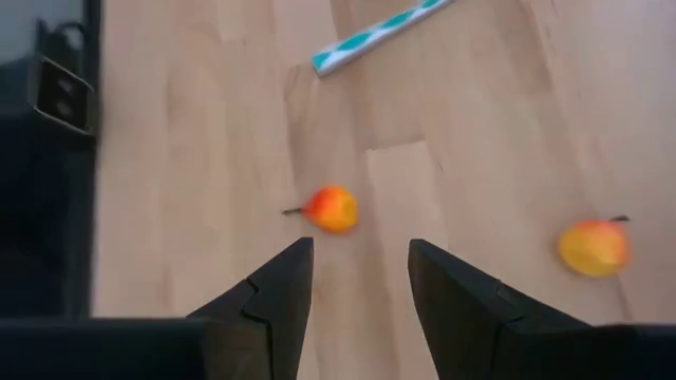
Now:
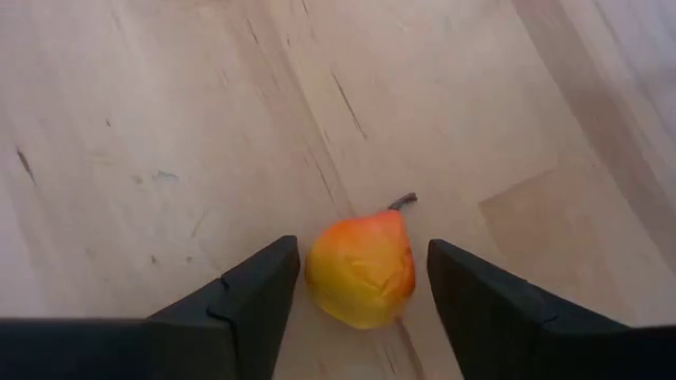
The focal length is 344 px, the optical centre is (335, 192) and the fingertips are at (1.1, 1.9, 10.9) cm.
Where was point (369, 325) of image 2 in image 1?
[597, 274]
